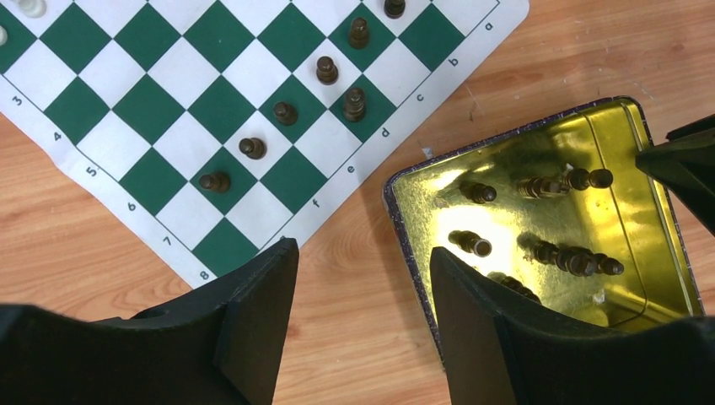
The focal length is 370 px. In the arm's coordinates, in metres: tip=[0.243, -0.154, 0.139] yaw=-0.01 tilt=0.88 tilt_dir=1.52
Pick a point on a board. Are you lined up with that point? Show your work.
Board: at (142, 82)
Spot straight below the gripper: (357, 231)
Error right in the picture ≈ -0.159 m
Error up in the picture ≈ 0.107 m
Picture right, in the arm's axes = (cos(yaw), sin(yaw)) = (cos(-0.01), sin(-0.01)) = (1.000, -0.010)
Picture up, in the arm's axes = (-sin(yaw), cos(yaw)) = (0.010, 1.000)
Move = error right * picture right + error up * picture up = -0.159 * (1.000, -0.010) + 0.107 * (0.010, 1.000) = (-0.158, 0.109) m
Target = tip + move = (0.243, -0.154) + (-0.158, 0.109) = (0.085, -0.045) m
Length of the move = sqrt((-0.158)^2 + 0.109^2) = 0.192 m
Lined up (within 0.02 m)? 0.192 >= 0.02, so no
